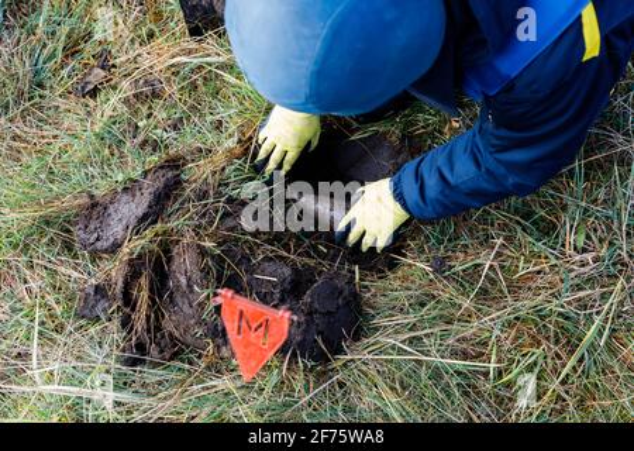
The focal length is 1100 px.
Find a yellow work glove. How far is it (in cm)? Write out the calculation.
Position in the image: (372, 217)
Edge pixels: (350, 245), (390, 189)
Apparent span = sqrt((390 - 350)^2 + (245 - 189)^2) = 69 px
True span: about 14.2 cm
Distance = focal length * true span / apparent span = 1100 * 14.2 / 69 = 226.4 cm
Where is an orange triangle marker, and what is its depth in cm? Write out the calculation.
Position in the image: (252, 330)
Edge pixels: (233, 291), (265, 364)
Apparent span = sqrt((265 - 233)^2 + (364 - 291)^2) = 80 px
True span: about 15.5 cm
Distance = focal length * true span / apparent span = 1100 * 15.5 / 80 = 213.1 cm
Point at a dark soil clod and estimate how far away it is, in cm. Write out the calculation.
Position in the image: (307, 305)
Edge pixels: (233, 257), (354, 337)
Apparent span = sqrt((354 - 233)^2 + (337 - 257)^2) = 145 px
True span: about 28.4 cm
Distance = focal length * true span / apparent span = 1100 * 28.4 / 145 = 215.4 cm
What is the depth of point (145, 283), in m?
2.19
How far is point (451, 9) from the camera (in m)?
1.73
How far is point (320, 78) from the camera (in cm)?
165.5
